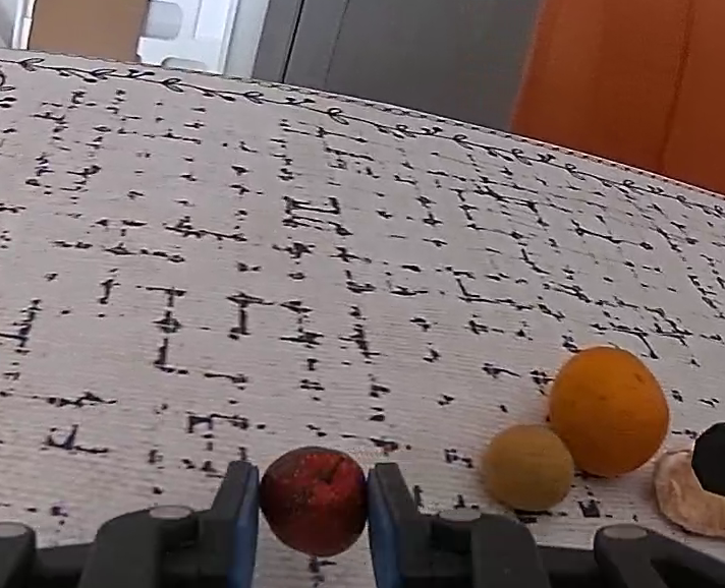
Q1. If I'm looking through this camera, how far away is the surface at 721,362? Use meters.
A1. 0.320 meters

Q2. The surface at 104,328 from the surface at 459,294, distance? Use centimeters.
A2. 13.9 centimeters

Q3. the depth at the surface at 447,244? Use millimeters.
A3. 330 millimeters

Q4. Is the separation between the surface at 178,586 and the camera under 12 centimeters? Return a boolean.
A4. true

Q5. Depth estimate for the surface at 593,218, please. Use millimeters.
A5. 401 millimeters

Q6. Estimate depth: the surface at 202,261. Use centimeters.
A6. 27.1 centimeters

